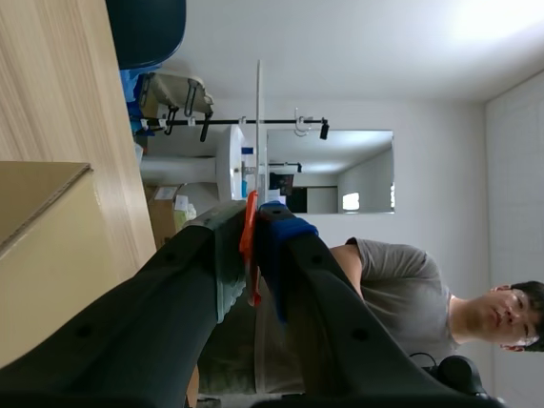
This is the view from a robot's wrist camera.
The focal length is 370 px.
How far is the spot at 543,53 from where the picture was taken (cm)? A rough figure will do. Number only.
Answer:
177
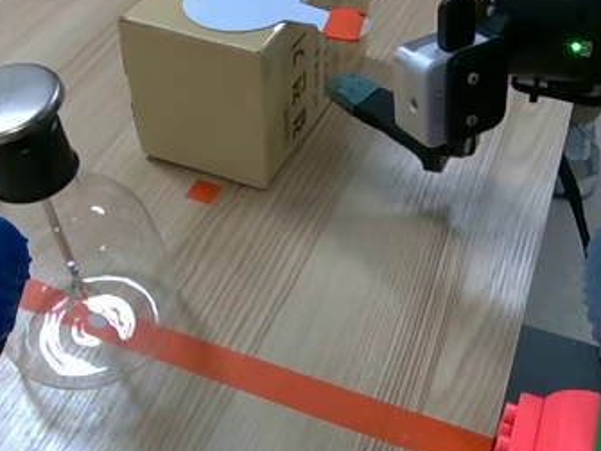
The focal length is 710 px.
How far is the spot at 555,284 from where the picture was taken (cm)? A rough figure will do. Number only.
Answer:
133
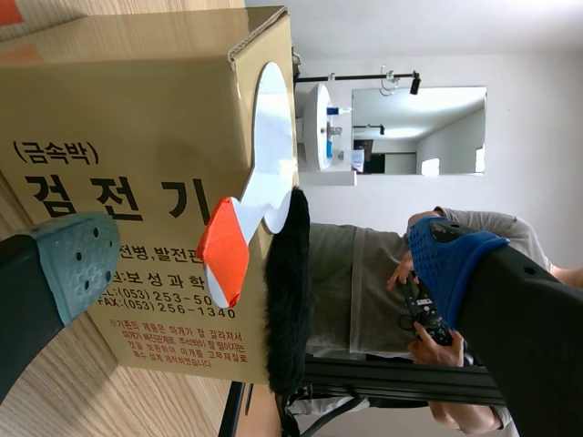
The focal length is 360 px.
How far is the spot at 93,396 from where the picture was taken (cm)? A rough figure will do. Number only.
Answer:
21
